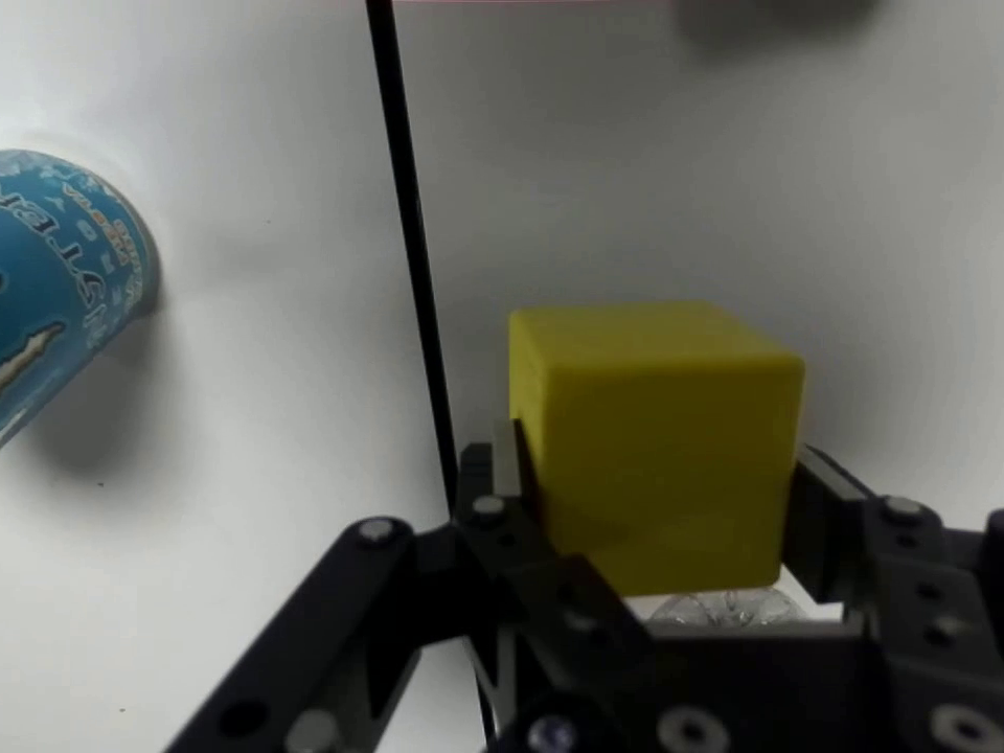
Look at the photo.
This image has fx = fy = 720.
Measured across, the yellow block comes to 5.2 centimetres.
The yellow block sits 14.2 centimetres from the camera.
